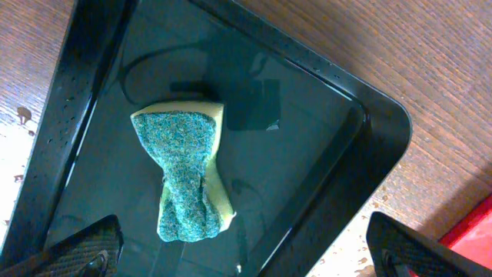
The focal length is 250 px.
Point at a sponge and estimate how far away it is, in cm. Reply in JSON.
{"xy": [178, 125], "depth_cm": 14.3}
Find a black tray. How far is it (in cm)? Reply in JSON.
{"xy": [317, 131], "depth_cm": 18.3}
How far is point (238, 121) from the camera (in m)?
0.177
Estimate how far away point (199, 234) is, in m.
0.171
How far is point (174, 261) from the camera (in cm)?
21.5
